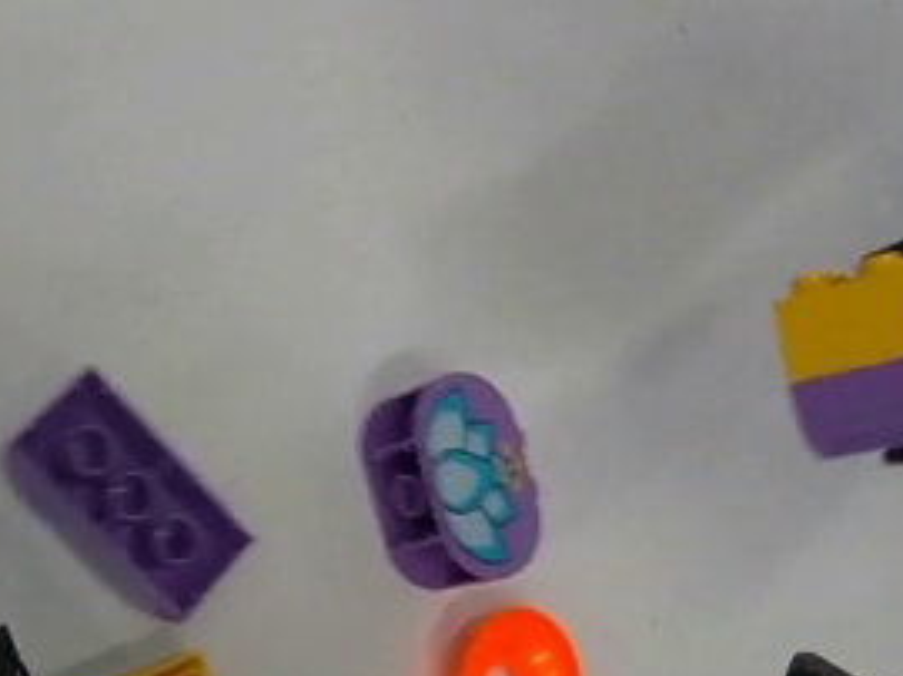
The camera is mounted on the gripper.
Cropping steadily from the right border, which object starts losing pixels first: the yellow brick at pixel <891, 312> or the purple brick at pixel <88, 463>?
The yellow brick
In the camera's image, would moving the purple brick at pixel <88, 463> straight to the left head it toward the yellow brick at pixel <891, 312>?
No
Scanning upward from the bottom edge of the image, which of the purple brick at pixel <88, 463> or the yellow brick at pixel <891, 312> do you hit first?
The purple brick
